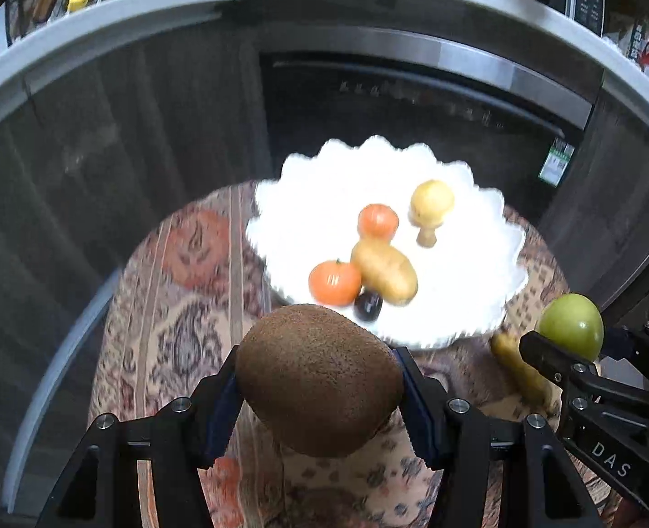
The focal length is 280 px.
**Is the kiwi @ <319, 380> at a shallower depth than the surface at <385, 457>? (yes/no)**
Yes.

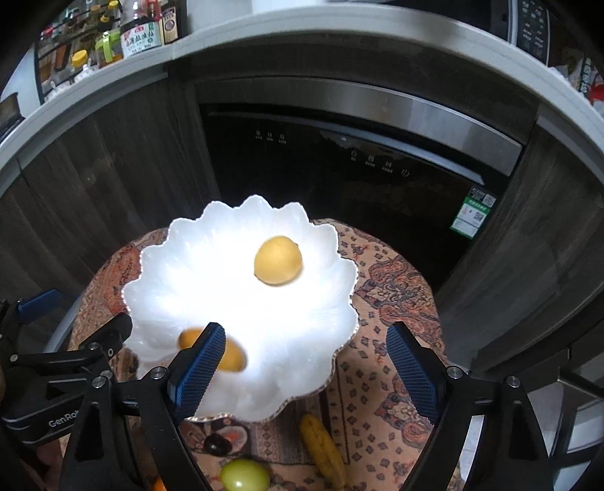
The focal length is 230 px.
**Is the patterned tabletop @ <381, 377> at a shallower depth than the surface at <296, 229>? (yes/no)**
Yes.

